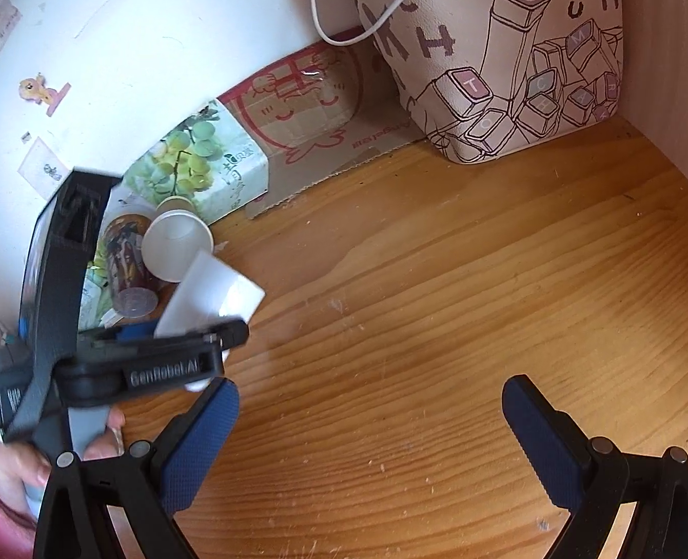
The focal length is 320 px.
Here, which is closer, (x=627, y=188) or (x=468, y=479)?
(x=468, y=479)

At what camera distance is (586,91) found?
164mm

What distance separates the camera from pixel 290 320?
8.92 inches

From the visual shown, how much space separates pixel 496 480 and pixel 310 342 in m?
0.15

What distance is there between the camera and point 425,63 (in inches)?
6.38

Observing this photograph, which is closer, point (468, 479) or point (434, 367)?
point (468, 479)

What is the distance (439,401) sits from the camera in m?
0.16

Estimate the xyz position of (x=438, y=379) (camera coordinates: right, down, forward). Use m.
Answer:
(0.052, 0.056, 0.165)

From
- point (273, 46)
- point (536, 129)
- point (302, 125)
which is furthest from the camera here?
point (302, 125)

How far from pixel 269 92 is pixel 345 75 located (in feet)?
0.26

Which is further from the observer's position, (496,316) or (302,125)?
(302,125)

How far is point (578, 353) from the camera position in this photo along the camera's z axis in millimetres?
135

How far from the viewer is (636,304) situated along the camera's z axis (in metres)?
0.13

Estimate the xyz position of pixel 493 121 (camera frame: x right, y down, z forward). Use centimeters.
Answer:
(10.5, -11.5, 18.8)

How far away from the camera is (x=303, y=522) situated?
15.2cm

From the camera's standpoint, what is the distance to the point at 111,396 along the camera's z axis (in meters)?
0.13

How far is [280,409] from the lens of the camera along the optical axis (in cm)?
19.6

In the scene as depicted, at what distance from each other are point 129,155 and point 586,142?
0.46m

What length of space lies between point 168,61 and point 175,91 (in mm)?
36

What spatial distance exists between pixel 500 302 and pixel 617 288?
3.13 inches

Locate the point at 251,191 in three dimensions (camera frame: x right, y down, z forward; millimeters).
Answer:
(-101, -94, 323)

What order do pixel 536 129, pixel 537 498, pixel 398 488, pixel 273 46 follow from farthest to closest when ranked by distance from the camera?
pixel 273 46 → pixel 536 129 → pixel 398 488 → pixel 537 498

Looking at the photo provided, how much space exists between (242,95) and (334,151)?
115 mm
